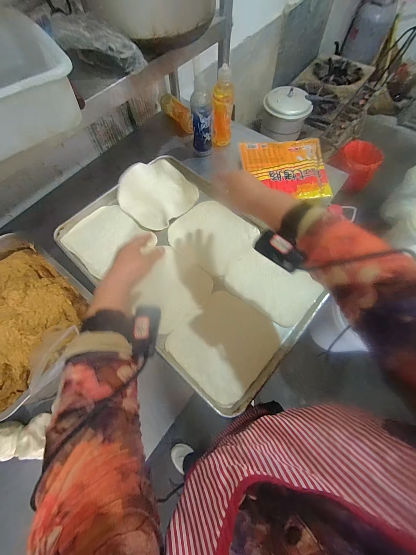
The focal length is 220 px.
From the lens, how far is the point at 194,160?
85.7cm

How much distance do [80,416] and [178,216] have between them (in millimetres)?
477

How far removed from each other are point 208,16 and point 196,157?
36.7 cm

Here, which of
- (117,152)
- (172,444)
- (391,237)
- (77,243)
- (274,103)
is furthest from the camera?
(391,237)

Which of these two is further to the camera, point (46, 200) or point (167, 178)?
point (46, 200)

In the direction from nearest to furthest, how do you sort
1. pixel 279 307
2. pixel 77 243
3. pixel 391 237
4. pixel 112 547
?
1. pixel 112 547
2. pixel 279 307
3. pixel 77 243
4. pixel 391 237

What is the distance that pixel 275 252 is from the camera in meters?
0.32

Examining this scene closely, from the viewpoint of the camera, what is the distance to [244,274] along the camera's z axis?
1.734 feet

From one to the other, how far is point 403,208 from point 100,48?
1598 mm

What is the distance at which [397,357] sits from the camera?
21.7 cm

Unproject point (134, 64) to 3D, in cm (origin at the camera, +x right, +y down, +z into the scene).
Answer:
(-16.5, -47.9, 49.7)

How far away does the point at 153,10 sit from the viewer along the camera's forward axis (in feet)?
1.52

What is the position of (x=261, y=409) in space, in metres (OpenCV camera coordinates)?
(0.095, 0.237, 0.396)

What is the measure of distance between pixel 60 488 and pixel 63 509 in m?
0.01

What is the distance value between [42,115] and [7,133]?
67 millimetres

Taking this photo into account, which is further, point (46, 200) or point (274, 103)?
point (274, 103)

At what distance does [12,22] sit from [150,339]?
0.76 meters

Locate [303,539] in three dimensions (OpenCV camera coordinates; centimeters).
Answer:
(7.1, 19.3, 16.3)

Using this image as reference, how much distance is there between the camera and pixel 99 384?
9.92 inches

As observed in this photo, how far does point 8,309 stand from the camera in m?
0.45

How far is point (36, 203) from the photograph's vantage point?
78.5 centimetres

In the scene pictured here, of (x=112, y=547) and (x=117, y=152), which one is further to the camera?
(x=117, y=152)

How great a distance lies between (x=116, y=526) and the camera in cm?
17.3
